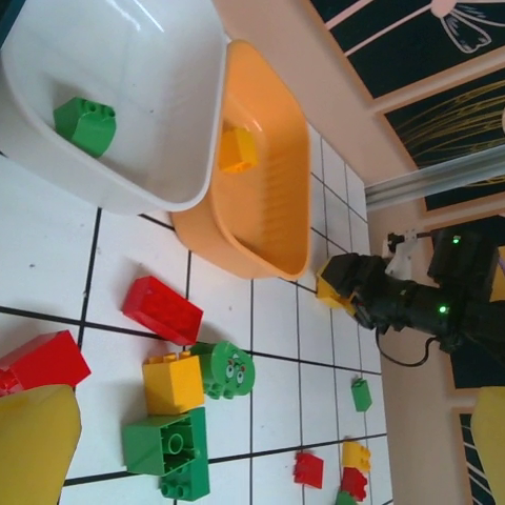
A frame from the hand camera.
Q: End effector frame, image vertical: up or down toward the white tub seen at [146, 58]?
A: up
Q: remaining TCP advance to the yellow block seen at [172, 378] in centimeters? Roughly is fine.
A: 17 centimeters
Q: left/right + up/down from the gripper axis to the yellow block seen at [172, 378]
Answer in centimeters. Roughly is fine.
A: left: 7 centimeters; down: 15 centimeters
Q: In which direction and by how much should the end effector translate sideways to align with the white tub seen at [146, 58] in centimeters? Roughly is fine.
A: left: 12 centimeters
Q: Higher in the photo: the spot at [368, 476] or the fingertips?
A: the fingertips
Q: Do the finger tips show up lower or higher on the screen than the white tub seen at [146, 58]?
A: lower
